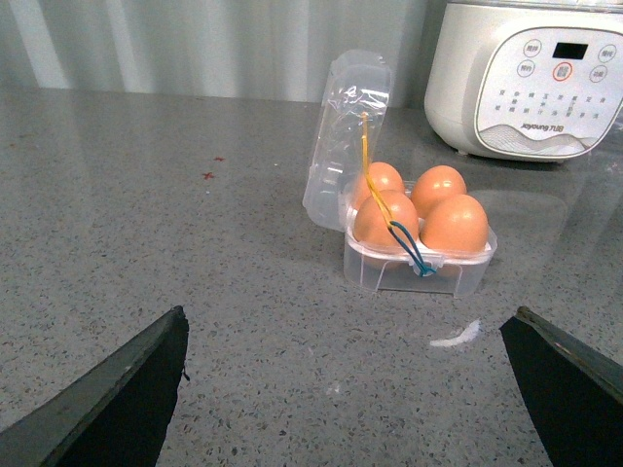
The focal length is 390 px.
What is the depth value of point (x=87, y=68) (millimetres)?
691 mm
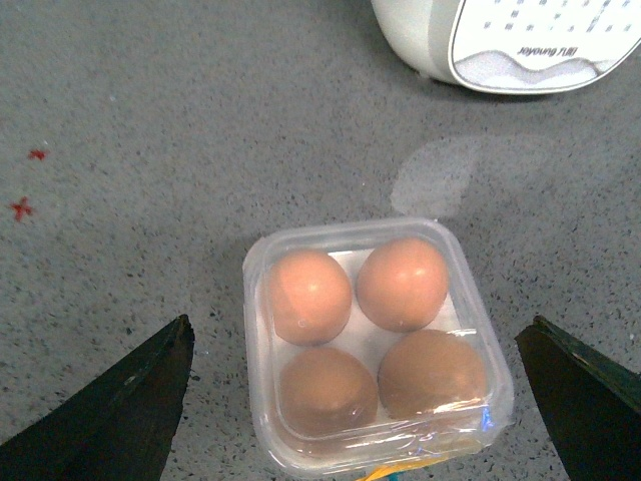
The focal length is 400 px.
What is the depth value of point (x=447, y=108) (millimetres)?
331 mm
